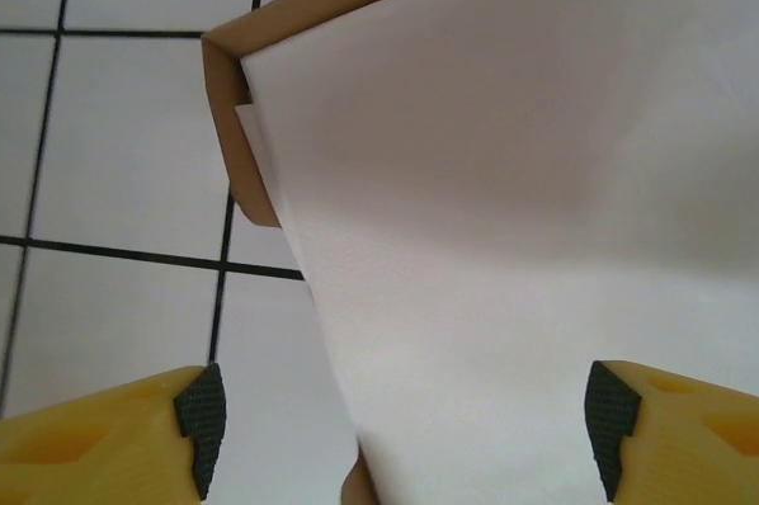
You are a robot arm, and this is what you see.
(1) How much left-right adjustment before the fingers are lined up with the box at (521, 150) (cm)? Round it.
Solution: right by 3 cm
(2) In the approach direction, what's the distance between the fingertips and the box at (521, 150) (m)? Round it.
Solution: about 0.07 m
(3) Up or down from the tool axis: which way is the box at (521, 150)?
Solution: up
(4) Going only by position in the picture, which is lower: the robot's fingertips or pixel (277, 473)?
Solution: pixel (277, 473)
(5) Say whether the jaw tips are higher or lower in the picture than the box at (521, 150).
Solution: lower
